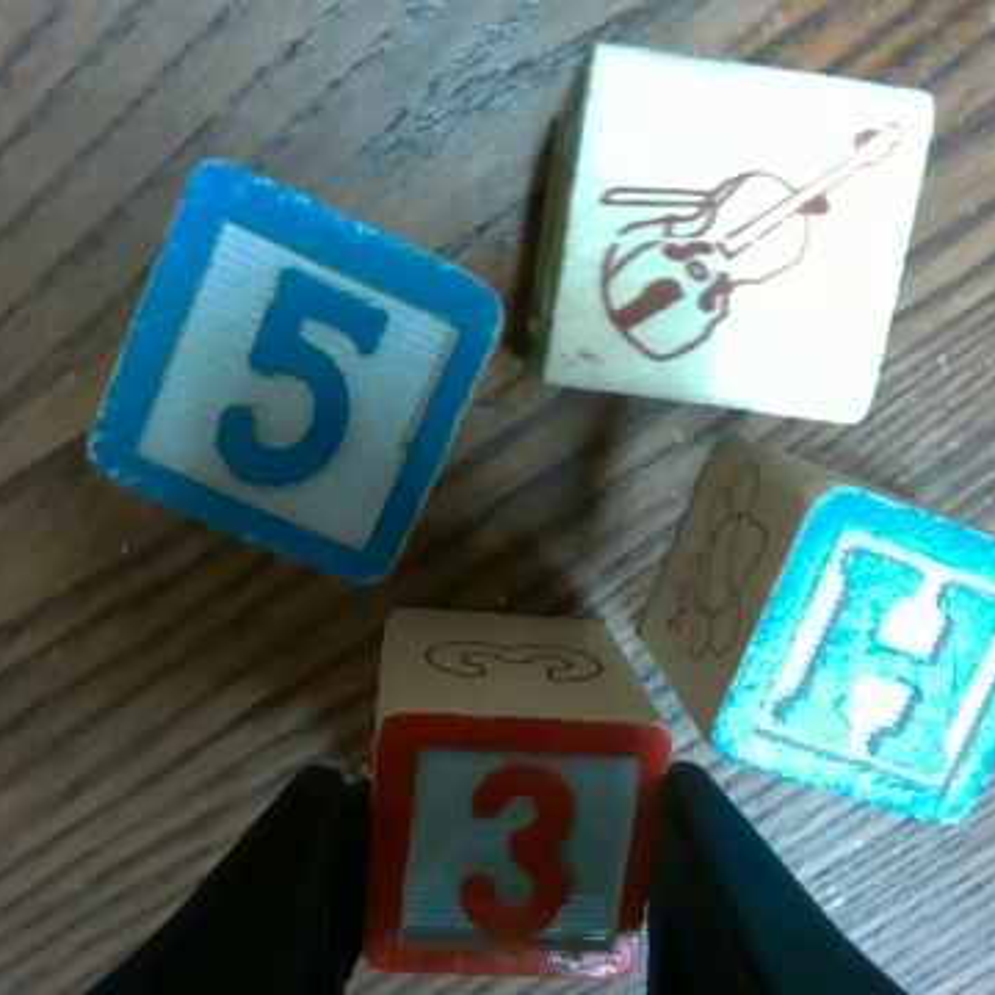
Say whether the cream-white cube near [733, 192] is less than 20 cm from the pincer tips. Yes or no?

Yes.

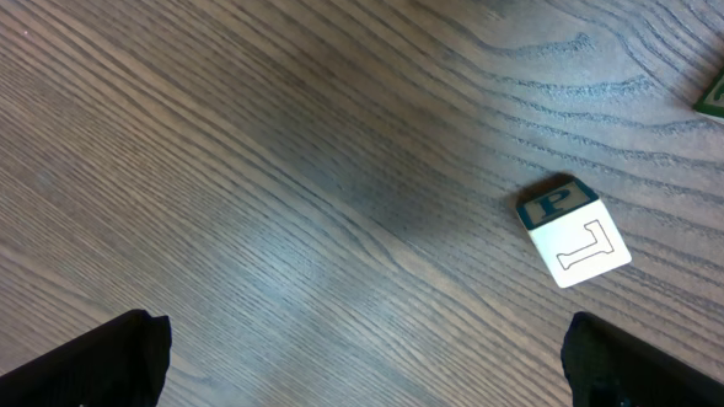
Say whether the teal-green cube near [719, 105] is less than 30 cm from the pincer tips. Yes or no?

Yes.

